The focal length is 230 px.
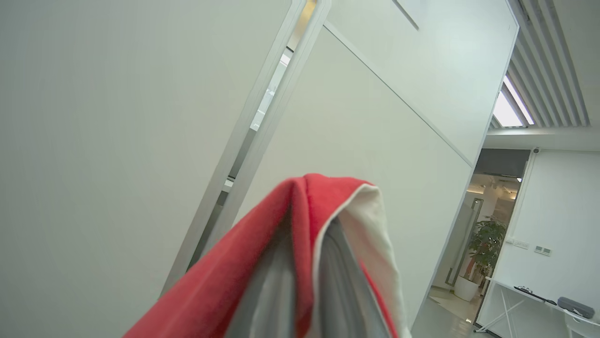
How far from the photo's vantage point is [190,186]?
505mm

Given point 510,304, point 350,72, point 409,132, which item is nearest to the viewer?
point 350,72

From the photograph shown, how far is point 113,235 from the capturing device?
1.474 feet

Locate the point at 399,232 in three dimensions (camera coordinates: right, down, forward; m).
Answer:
(0.376, 0.240, 0.856)

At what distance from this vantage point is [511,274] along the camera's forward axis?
8.942 ft

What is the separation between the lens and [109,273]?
45.4cm

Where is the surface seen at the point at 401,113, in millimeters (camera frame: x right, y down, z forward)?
(347, -186, 772)

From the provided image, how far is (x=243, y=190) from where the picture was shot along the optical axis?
0.562 m

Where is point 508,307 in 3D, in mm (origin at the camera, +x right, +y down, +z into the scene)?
(2561, 1704, 2672)

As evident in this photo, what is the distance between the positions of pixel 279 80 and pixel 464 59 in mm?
822

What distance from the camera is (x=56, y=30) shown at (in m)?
0.354

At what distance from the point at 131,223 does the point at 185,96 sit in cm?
28.2

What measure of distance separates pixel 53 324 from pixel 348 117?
812 millimetres

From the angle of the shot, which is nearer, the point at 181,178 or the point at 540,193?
the point at 181,178

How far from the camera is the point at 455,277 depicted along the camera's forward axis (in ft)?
12.511

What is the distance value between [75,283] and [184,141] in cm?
35.0

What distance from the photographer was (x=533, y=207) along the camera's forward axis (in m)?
2.858

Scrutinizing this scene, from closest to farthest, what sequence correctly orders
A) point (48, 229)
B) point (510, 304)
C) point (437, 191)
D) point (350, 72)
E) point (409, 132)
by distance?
point (48, 229) → point (350, 72) → point (409, 132) → point (437, 191) → point (510, 304)

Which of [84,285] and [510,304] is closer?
[84,285]

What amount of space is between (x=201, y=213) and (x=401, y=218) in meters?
0.686

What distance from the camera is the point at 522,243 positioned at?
2795 millimetres

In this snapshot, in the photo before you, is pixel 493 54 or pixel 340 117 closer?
pixel 340 117

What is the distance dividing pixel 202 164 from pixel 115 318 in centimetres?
37.5
